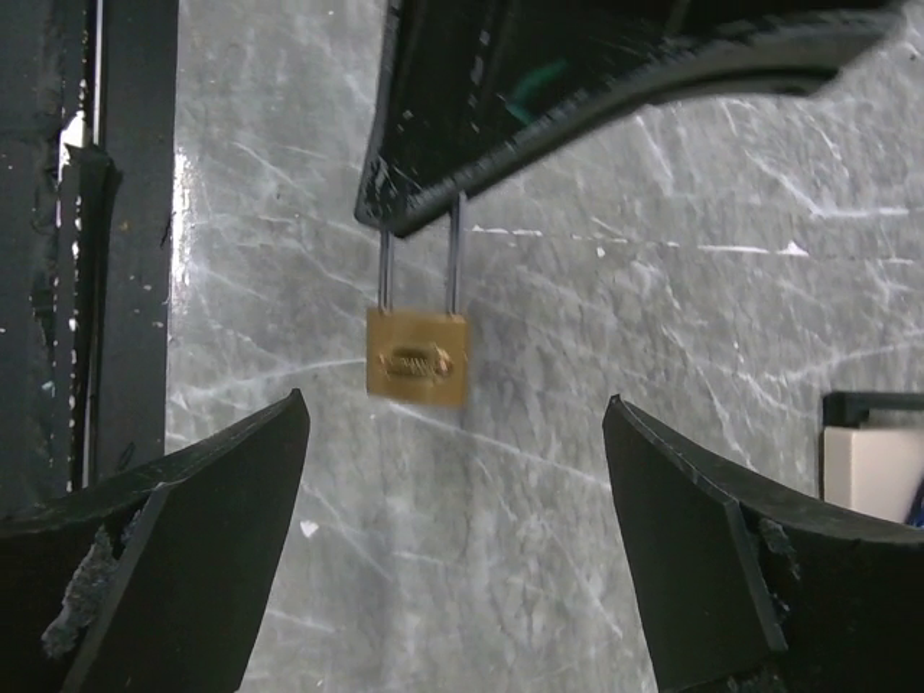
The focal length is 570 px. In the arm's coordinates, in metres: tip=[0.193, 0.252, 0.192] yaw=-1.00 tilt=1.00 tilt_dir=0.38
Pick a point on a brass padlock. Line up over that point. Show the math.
Brass padlock: at (415, 350)
Going straight down, the gripper lands at: (443, 412)
Gap right in the image: about -0.008 m
Gap up in the image: about 0.017 m
Image right, in the arm's axes = (cos(yaw), sin(yaw)) = (cos(-1.00), sin(-1.00)) = (0.540, -0.841)
Image up, in the arm's axes = (-sin(yaw), cos(yaw)) = (0.841, 0.540)
Move = gap right * image right + gap up * image up = -0.008 * (0.540, -0.841) + 0.017 * (0.841, 0.540) = (0.010, 0.016) m
New position = tip + move = (0.193, 0.252) + (0.010, 0.016) = (0.203, 0.268) m
Distance to move = sqrt(0.010^2 + 0.016^2) = 0.019 m
Lined up before moving (within 0.02 m)? 0.019 < 0.02, so yes
